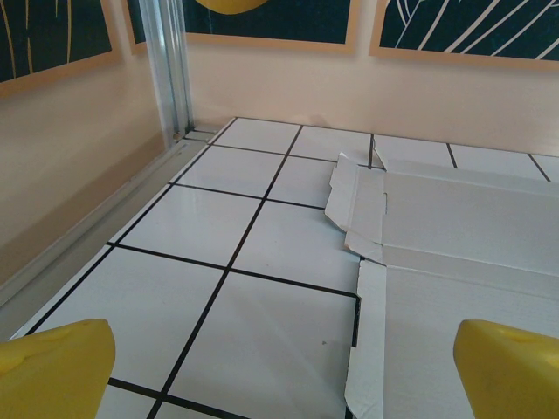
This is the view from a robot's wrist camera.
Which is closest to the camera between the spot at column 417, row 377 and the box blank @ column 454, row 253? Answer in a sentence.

In this photo, of the spot at column 417, row 377 and the box blank @ column 454, row 253, the one closer to the camera is the spot at column 417, row 377.

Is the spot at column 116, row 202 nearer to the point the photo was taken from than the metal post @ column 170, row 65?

yes

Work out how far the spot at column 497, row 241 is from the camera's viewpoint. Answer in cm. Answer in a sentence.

Looking through the camera, the spot at column 497, row 241 is about 30 cm away.

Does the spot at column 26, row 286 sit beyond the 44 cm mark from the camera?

no

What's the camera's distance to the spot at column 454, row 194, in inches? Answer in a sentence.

Relative to the camera, the spot at column 454, row 194 sits at a depth of 14 in.

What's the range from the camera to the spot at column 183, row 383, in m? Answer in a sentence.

The estimated depth of the spot at column 183, row 383 from the camera is 0.19 m.

